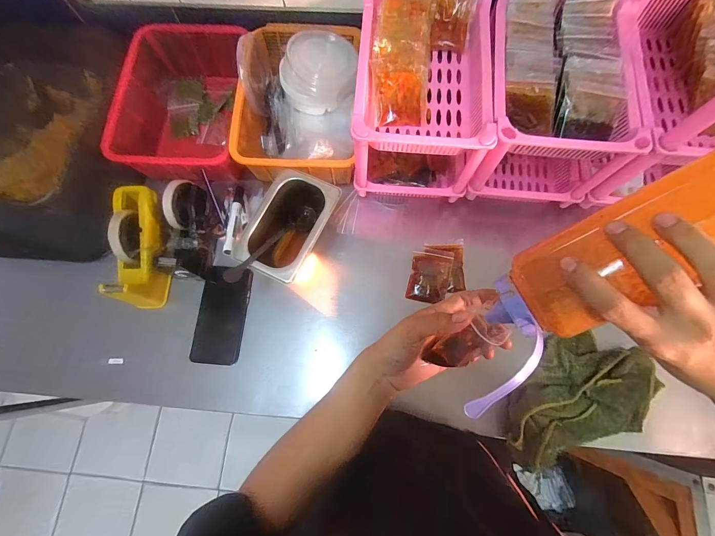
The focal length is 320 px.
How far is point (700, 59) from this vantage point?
1.595 ft

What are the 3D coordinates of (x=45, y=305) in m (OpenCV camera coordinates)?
(-0.735, 0.088, 0.753)

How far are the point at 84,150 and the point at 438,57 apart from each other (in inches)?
27.78

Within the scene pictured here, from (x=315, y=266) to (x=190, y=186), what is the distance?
249mm

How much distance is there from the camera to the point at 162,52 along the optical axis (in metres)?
0.661

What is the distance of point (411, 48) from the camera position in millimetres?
499

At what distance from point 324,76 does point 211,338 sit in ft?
1.702

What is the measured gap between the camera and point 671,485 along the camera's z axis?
1.748ft

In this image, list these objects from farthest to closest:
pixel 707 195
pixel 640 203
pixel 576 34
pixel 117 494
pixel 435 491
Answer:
pixel 117 494
pixel 576 34
pixel 435 491
pixel 640 203
pixel 707 195

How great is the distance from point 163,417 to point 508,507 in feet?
4.585

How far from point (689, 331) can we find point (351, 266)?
443mm

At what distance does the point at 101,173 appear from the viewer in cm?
69.2

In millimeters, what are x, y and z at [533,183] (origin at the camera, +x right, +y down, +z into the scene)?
(341, -165, 616)

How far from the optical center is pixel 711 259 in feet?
0.633

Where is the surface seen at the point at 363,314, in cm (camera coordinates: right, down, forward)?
(1.1, 8.2, 56.2)

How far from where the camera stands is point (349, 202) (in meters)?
0.611

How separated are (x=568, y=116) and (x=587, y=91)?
4.0 cm

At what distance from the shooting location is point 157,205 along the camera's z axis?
1.770 feet

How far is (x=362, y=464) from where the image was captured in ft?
1.444

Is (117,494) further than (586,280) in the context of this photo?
Yes

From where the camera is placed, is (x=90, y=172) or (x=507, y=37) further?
(x=90, y=172)

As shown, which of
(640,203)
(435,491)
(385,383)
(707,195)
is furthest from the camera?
(435,491)

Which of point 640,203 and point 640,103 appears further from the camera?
point 640,103
